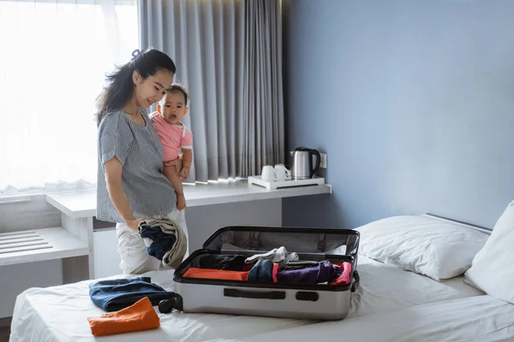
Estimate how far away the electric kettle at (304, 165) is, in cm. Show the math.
Edges: (304, 147), (304, 179)
True span ≈ 20.0 cm
Span in pixels = 179 − 147 = 32 px
Focal length ≈ 610 px
Distance = focal length × true span / span in pixels = 610 × 20.0 / 32 = 381.2 cm
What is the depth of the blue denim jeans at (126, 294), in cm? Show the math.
Edges: (93, 303), (173, 292)
True span ≈ 27.8 cm
Span in pixels = √((173 − 93)² + (303 − 292)²) = 81 px
Distance = focal length × true span / span in pixels = 610 × 27.8 / 81 = 209.4 cm
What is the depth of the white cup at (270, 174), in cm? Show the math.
Edges: (268, 165), (268, 181)
True span ≈ 10.2 cm
Span in pixels = 181 − 165 = 16 px
Distance = focal length × true span / span in pixels = 610 × 10.2 / 16 = 388.9 cm
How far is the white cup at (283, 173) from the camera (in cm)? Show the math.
Edges: (275, 172), (291, 172)
True span ≈ 9.6 cm
Span in pixels = 291 − 275 = 16 px
Distance = focal length × true span / span in pixels = 610 × 9.6 / 16 = 366.0 cm
